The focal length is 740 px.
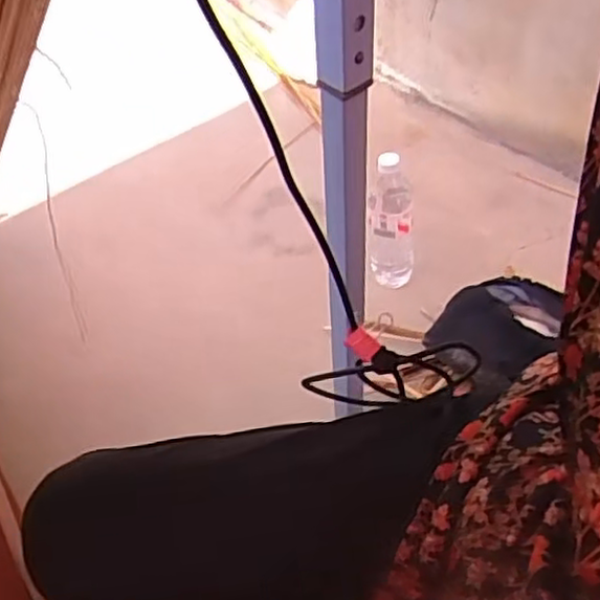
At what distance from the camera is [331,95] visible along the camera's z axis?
0.54 meters

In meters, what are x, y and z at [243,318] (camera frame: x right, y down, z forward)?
(-0.092, 0.031, 1.199)

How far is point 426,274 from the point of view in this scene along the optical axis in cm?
124.1

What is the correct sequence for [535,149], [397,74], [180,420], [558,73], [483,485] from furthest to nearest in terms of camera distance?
[397,74] → [535,149] → [558,73] → [180,420] → [483,485]

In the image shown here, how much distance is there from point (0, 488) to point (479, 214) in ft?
3.21

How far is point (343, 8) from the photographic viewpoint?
49.0 cm

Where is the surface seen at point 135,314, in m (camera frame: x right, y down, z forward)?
(-0.268, 0.025, 1.205)

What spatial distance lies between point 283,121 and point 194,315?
1.892 ft

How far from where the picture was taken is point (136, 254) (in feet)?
4.21

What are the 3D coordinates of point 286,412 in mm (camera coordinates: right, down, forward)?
(-21, 173, 1132)

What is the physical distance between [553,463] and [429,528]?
93 mm

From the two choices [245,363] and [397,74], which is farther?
[397,74]

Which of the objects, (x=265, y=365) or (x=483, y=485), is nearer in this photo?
(x=483, y=485)

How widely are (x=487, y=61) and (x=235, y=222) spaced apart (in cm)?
55.1

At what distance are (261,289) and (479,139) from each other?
1.973 ft

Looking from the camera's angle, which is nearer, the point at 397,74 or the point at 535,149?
the point at 535,149

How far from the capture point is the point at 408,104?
1.64 m

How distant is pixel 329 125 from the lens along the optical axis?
0.55 meters

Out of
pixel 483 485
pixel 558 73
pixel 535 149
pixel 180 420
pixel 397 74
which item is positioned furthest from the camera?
pixel 397 74

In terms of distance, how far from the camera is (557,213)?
50.86 inches

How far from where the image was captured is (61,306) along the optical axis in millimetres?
1220

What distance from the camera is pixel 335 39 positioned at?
19.94 inches

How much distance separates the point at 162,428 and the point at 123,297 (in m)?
0.24
